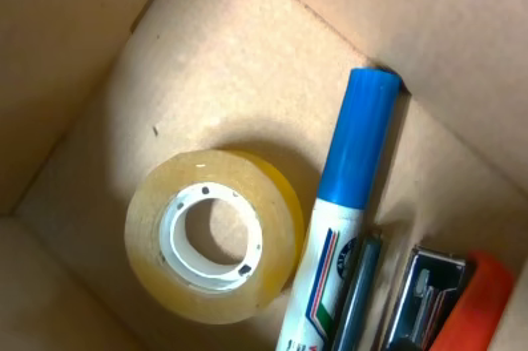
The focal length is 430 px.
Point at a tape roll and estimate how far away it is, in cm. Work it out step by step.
Location: (216, 293)
Endpoints: (125, 237), (302, 237)
Apparent size = 302 - 125 = 177 px
True size ≈ 5.8 cm
Depth = focal length * true size / apparent size = 430 * 5.8 / 177 = 14.1 cm
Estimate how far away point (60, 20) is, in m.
0.122
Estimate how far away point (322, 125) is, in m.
0.136
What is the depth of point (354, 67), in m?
0.131
